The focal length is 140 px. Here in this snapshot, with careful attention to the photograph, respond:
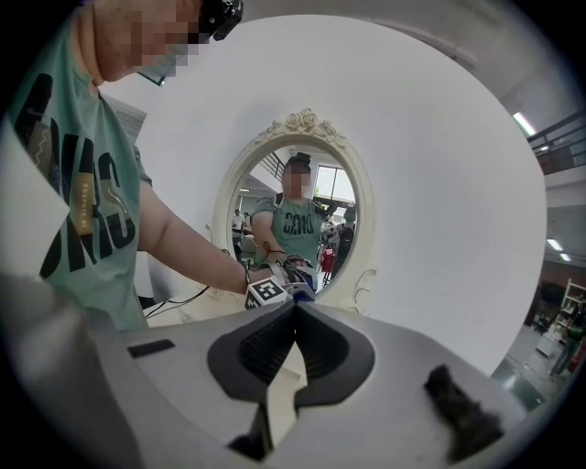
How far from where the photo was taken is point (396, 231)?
32.3 centimetres

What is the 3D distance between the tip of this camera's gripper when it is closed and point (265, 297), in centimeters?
17.2

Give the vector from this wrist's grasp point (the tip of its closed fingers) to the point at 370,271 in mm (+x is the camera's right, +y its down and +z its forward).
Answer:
(214, 50, 238)

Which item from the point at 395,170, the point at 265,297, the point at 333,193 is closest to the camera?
the point at 265,297

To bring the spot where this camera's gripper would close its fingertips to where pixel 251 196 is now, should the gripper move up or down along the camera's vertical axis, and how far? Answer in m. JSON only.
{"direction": "up", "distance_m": 0.192}

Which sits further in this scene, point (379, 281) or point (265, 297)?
point (379, 281)

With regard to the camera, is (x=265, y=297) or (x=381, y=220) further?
(x=381, y=220)

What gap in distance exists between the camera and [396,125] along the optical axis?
0.978 ft

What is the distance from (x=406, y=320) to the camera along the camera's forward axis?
1.045ft

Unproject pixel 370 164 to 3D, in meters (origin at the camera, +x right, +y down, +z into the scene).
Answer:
(0.208, -0.191, 0.330)

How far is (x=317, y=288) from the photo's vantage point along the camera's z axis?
404mm

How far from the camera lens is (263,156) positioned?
1.469ft

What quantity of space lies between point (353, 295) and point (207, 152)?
783 mm

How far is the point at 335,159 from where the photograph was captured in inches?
15.21

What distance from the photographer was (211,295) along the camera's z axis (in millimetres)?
516

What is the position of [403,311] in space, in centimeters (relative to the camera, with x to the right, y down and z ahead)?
(32.8, 23.6, 32.2)

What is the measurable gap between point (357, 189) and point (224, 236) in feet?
1.577

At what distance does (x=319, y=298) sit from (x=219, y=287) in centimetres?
27.5

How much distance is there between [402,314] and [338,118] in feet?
2.058

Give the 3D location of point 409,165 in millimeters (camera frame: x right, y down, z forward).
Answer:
(325, -194, 301)

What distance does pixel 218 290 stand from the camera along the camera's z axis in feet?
1.646

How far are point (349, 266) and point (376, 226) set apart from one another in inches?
5.10

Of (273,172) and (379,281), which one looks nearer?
(379,281)

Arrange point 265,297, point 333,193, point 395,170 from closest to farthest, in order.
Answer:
point 265,297
point 395,170
point 333,193

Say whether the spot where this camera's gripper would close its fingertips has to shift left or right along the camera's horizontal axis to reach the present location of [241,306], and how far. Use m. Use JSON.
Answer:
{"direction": "left", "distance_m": 0.197}

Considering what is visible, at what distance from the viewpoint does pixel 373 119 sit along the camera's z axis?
1.027 ft

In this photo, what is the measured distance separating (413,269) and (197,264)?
545mm
